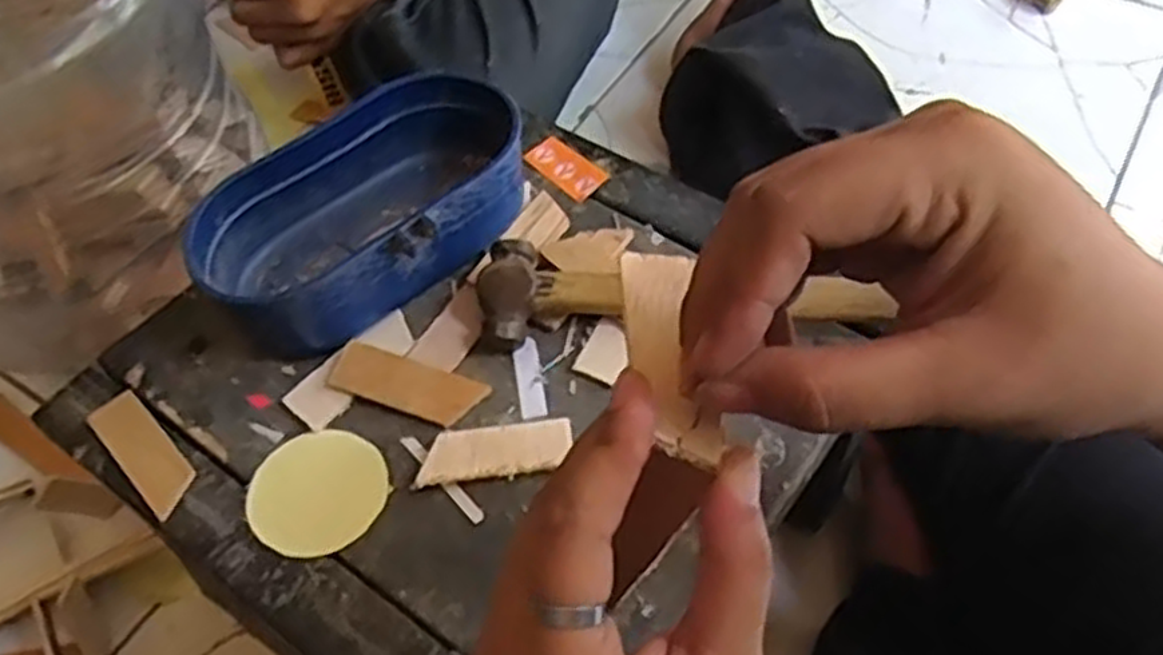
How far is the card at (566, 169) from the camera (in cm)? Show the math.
Edge pixels: (536, 144), (596, 190)
Actual span ≈ 3.8 cm
Span in the image = √((596 − 536)² + (190 − 144)²) = 76 px
Focal length ≈ 920 px
Distance from the camera = focal length × actual span / span in the image = 920 × 3.8 / 76 = 46.0 cm
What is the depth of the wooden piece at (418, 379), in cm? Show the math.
Edge pixels: (337, 359), (474, 407)
Actual span ≈ 6.1 cm
Span in the image = √((474 − 337)² + (407 − 359)²) = 145 px
Distance from the camera = focal length × actual span / span in the image = 920 × 6.1 / 145 = 38.7 cm
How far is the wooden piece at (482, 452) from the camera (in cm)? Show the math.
Edge pixels: (422, 461), (573, 442)
Actual span ≈ 6.1 cm
Span in the image = √((573 − 422)² + (461 − 442)²) = 152 px
Distance from the camera = focal length × actual span / span in the image = 920 × 6.1 / 152 = 36.9 cm
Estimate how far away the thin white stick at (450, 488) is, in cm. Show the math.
Edge pixels: (405, 436), (481, 522)
Actual span ≈ 4.6 cm
Span in the image = √((481 − 405)² + (522 − 436)²) = 115 px
Distance from the camera = focal length × actual span / span in the image = 920 × 4.6 / 115 = 36.8 cm
